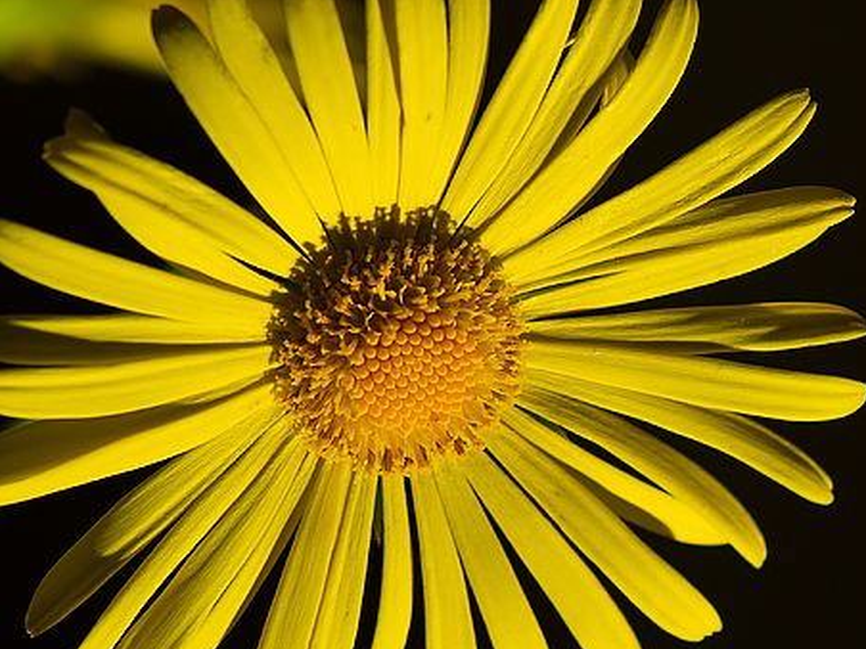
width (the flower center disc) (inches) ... 0.6
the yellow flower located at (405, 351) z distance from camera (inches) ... 4.8
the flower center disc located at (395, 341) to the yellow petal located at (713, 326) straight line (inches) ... 0.8
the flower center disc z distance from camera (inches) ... 4.8
